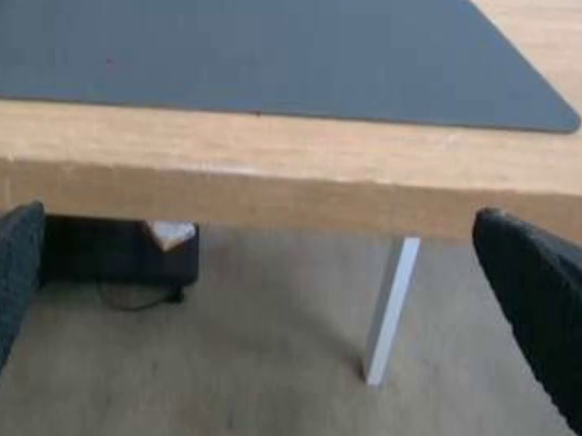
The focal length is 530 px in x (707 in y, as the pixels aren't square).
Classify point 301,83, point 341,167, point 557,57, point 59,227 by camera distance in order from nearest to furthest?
point 341,167
point 301,83
point 557,57
point 59,227

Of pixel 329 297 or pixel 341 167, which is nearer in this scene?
pixel 341 167

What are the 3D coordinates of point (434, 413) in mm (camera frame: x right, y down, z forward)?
(281, 294, 1106)

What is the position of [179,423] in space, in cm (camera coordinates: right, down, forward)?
(-21.5, 29.6, 98.7)

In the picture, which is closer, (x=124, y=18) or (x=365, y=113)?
(x=365, y=113)

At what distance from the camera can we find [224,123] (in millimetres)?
229

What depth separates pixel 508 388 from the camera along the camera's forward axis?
118.1 cm

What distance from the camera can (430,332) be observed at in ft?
4.138

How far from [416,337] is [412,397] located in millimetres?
143

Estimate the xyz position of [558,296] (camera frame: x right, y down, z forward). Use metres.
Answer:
(0.047, 0.010, 0.101)

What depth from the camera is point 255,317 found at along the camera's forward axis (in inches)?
47.37

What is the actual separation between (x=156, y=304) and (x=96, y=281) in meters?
0.143

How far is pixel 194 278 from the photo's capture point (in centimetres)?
116.1

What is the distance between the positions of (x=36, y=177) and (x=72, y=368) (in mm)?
926

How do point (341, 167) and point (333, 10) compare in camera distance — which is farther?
point (333, 10)

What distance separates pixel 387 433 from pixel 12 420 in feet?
2.349

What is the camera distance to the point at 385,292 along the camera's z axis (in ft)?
3.438

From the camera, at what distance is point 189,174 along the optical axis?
201 millimetres

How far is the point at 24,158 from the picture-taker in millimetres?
193

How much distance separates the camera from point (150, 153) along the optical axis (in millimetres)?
206

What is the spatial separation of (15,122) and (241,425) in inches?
34.25

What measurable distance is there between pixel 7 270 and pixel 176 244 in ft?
3.725

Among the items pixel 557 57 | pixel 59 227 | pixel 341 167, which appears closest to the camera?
pixel 341 167
